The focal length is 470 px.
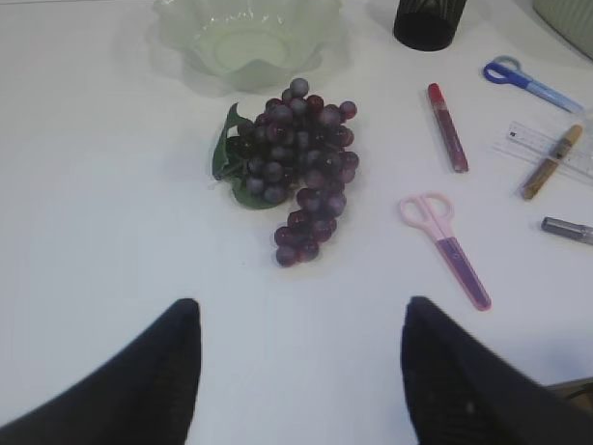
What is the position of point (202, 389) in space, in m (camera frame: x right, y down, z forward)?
(-0.067, 0.118, 0.343)

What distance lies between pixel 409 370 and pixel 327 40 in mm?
517

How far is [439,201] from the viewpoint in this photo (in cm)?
45.5

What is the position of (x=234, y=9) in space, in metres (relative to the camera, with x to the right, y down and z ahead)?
(-0.080, -0.275, 0.606)

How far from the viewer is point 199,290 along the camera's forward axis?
0.388m

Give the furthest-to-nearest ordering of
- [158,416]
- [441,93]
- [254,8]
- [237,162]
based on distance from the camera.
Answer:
[254,8] → [441,93] → [237,162] → [158,416]

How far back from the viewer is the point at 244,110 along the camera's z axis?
20.39 inches

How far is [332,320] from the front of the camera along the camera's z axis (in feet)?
1.241

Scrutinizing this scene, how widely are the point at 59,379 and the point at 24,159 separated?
0.754 feet

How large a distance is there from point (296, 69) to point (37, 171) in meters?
0.291

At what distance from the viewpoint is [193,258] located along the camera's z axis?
405 millimetres

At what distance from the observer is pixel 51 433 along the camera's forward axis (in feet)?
0.214

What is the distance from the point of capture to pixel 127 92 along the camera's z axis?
527 millimetres

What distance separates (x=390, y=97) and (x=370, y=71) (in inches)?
2.02

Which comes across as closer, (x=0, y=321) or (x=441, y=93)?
(x=0, y=321)

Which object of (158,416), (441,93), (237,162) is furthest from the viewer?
(441,93)

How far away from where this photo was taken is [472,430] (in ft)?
0.264

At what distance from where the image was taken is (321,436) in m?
0.329

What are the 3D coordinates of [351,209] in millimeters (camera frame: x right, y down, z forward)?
(51, -12, 444)

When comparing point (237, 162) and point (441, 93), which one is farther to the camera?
point (441, 93)

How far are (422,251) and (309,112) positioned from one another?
164 mm

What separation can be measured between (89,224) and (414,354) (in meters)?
0.376

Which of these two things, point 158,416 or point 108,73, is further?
point 108,73
